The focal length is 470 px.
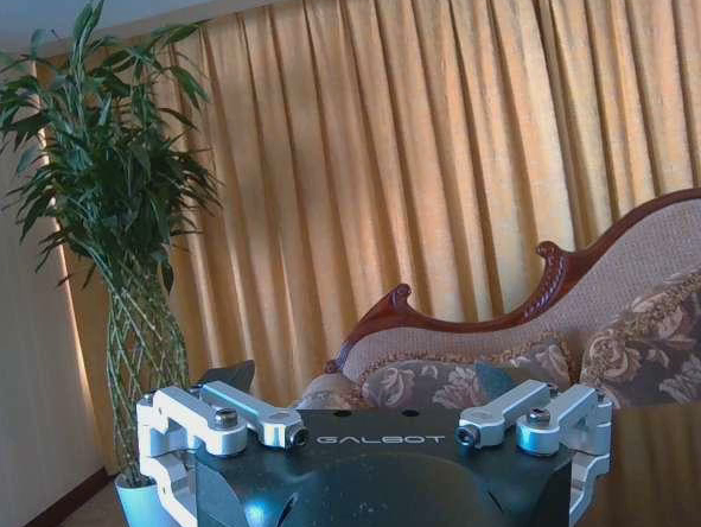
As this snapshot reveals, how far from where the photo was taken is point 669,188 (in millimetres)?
2175

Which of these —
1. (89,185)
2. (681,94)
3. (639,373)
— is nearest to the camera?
(639,373)

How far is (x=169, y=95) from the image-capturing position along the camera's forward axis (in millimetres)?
2419

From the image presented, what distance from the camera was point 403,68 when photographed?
7.490 ft

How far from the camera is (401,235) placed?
233.1cm

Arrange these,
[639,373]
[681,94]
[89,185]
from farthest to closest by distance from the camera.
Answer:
[681,94] → [89,185] → [639,373]

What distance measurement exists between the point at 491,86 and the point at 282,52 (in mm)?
1048

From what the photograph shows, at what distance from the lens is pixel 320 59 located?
2330mm

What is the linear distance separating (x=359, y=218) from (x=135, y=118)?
1.101 metres

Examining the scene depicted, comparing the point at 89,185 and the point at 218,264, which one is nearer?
the point at 89,185

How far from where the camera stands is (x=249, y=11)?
2.352m

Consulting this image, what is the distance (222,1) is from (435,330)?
1820mm

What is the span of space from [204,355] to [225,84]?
1.421m

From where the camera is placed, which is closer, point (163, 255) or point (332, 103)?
point (163, 255)

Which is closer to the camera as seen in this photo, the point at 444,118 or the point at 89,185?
the point at 89,185

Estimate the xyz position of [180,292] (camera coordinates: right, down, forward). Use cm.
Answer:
(-90.2, 15.5, 246.4)

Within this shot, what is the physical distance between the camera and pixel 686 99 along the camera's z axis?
2.176m

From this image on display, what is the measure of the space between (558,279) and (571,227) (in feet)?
1.724

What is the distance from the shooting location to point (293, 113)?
2363 mm

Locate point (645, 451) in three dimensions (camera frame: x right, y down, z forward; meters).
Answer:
(0.313, 0.200, 0.498)

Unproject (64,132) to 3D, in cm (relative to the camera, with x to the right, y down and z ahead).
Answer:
(-100.8, -46.2, 161.4)

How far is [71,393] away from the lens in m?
2.429

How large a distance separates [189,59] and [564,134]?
190.2 cm
